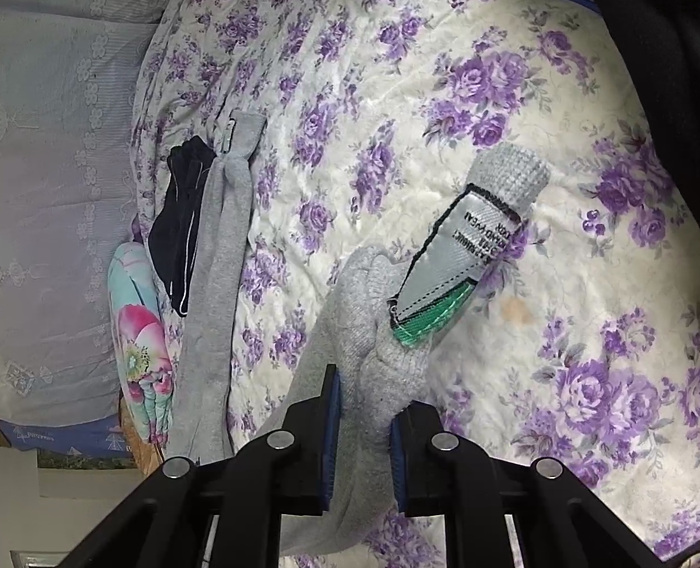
<question>What is the Euclidean distance between the spot at (100, 88) and the spot at (321, 14)?
[A] 81.5cm
[B] 55.6cm</question>
<answer>B</answer>
<question>What's the camera's distance to the spot at (112, 375)?
[A] 107.6cm
[B] 221.5cm
[C] 456.2cm
[D] 52.2cm</question>
<answer>A</answer>
<question>How far back from the lens is the spot at (516, 26)?
[A] 12.6cm
[B] 21.5cm
[C] 36.5cm
[D] 61.9cm</question>
<answer>A</answer>
<question>Please report the distance between the lens and the spot at (193, 98).
[A] 90.2cm
[B] 30.4cm
[C] 52.4cm</question>
<answer>C</answer>
<question>Give the depth of the spot at (380, 566) relative to the camera.
[A] 6.5cm
[B] 33.2cm
[C] 11.2cm
[D] 19.3cm</question>
<answer>D</answer>
